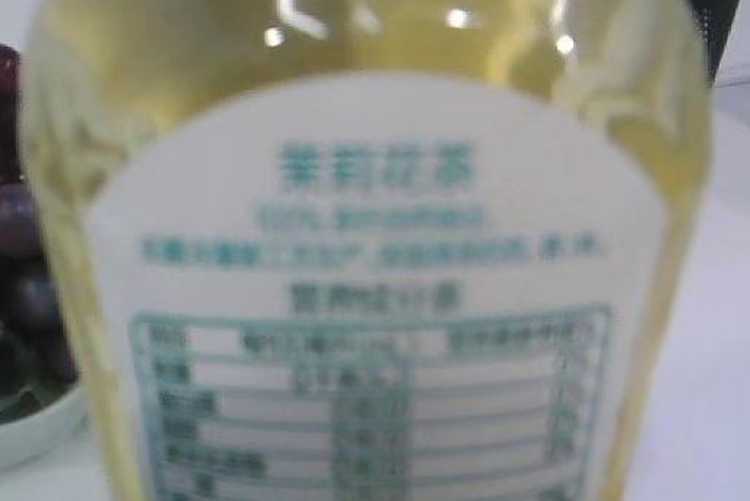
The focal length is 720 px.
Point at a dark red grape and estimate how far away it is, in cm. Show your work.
Position in the image: (9, 218)
Opposite edges: (4, 184), (12, 256)
Apparent size = √((12 - 4)² + (256 - 184)²) = 72 px
Physical size ≈ 1.8 cm
Depth = focal length · physical size / apparent size = 720 · 1.8 / 72 = 18.0 cm
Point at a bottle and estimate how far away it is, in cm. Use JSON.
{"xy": [368, 235], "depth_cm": 5.0}
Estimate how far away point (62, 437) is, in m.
0.195
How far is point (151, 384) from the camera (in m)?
0.057
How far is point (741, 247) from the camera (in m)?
0.292
